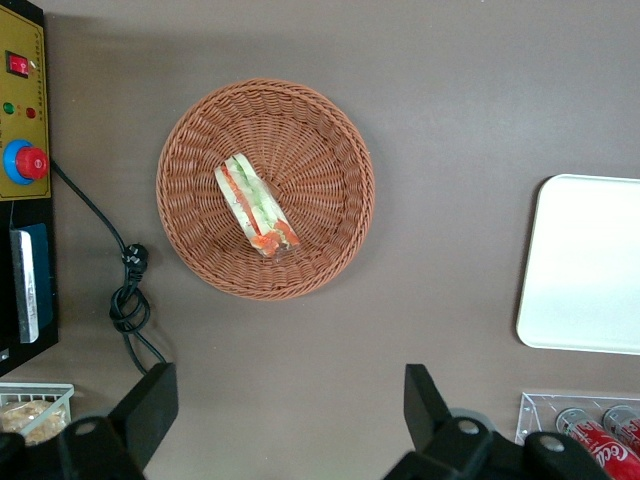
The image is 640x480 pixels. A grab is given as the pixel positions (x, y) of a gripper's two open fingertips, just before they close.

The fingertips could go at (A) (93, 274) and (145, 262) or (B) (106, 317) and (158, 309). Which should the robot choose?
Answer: B

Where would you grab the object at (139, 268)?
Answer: [[101, 299], [157, 301]]

